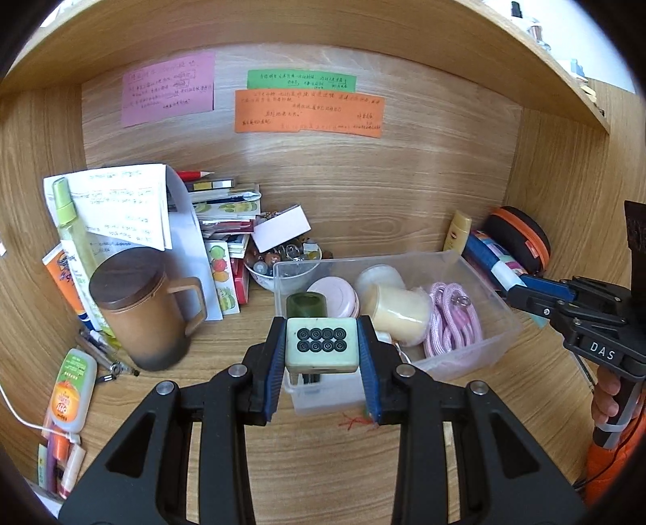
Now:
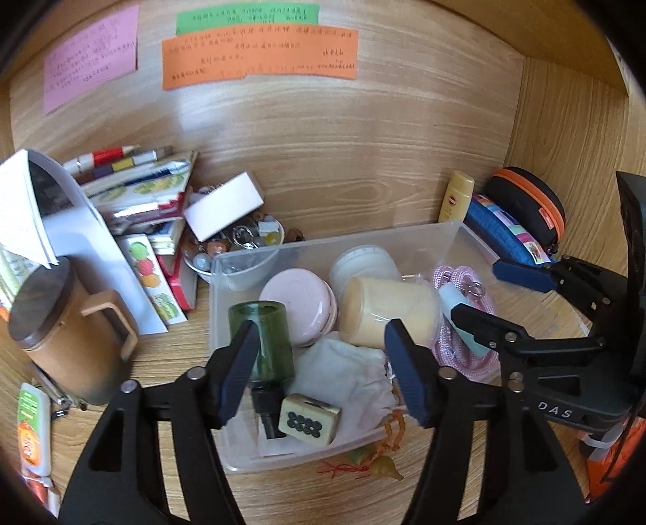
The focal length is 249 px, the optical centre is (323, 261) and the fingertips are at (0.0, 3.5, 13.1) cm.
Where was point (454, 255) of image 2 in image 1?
[450, 277]
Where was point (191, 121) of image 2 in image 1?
[256, 160]
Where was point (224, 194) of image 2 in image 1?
[283, 219]
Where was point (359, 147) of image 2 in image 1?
[380, 190]
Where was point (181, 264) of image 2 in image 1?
[243, 268]
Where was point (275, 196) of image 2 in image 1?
[315, 224]
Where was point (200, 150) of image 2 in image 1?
[261, 183]
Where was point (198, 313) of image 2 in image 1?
[249, 307]
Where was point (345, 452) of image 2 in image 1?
[360, 407]
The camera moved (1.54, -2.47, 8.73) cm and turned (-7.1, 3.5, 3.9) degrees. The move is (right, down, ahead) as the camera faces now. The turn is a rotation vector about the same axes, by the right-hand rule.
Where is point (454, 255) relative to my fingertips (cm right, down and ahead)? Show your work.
Same point in image 1: (450, 277)
Lens distortion: too large to triangulate
Depth by eye ≈ 26.6 cm
Right of the camera ≈ 15.6 cm
Down from the camera ≈ -0.7 cm
From the fingertips = (right, down, depth) - fingertips = (15.6, -0.7, 26.6) - (0.0, 3.5, 13.1) = (15.6, -4.2, 13.5) cm
Between the fingers? no
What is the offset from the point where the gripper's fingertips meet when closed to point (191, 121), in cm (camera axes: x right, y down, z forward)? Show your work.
Same point in image 1: (256, 160)
Lens distortion: too large to triangulate
Depth by eye ≈ 20.5 cm
Right of the camera ≈ -13.9 cm
Down from the camera ≈ -14.8 cm
From the fingertips = (right, down, depth) - fingertips = (-13.9, -14.8, 20.5) - (0.0, 3.5, 13.1) = (-13.9, -18.3, 7.4) cm
Between the fingers? no
